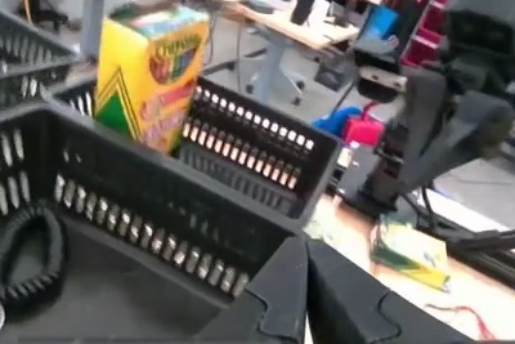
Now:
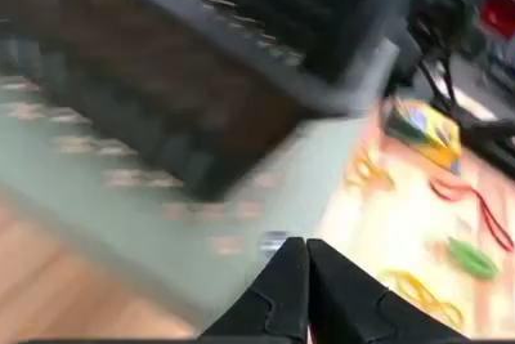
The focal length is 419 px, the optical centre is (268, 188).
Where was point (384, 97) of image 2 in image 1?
[371, 225]
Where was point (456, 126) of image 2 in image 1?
[443, 244]
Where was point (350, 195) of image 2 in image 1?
hidden
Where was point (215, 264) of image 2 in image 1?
out of view
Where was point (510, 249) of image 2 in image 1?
out of view
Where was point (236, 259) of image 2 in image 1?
out of view
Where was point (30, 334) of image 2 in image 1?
out of view
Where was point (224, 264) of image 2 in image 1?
out of view
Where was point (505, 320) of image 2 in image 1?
out of view
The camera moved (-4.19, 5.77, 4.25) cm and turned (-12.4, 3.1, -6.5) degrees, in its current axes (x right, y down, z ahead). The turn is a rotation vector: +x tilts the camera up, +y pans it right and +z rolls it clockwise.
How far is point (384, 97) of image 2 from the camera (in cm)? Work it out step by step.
Same point in image 1: (371, 225)
Lens distortion: small
With the camera's turn undone = (371, 225) rotated by (12.4, -3.1, 6.5) degrees = (348, 144)
Shift in y = 144 - 97 = 47 px
Pixels from centre = 144 - 188 = -44 px
Depth = (focal length * move down - pixels from centre * move ahead) / shift = (419 * 5.77 - (-44) * 4.25) / 47 = (2417.63 - (-187)) / 47 = 2604.63 / 47 = 55.4 cm
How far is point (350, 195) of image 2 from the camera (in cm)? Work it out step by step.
Same point in image 1: hidden, so can't triangulate
Estimated depth ≈ 40.2 cm
